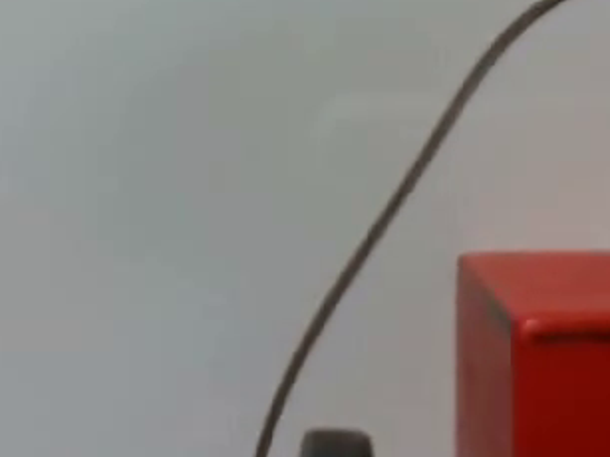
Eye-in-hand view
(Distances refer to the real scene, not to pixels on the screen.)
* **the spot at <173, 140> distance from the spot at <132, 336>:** 2.5 cm.
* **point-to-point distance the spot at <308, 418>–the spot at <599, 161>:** 4.8 cm.
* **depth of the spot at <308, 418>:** 15.3 cm.
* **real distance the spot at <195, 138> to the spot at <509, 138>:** 3.9 cm.
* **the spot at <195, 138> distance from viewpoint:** 15.0 cm.
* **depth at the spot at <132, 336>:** 15.2 cm.
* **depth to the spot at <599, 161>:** 14.9 cm.
